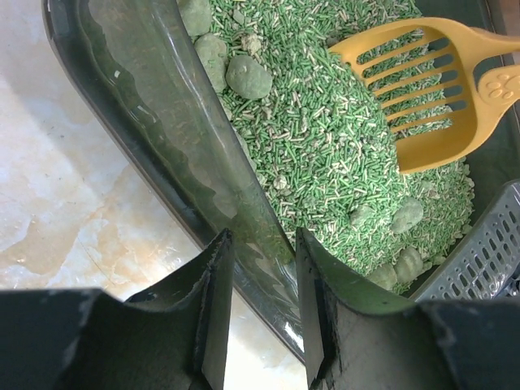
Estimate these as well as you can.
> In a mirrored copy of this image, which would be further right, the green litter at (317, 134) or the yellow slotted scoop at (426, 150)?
the green litter
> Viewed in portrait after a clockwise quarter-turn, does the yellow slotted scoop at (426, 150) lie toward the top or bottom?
bottom
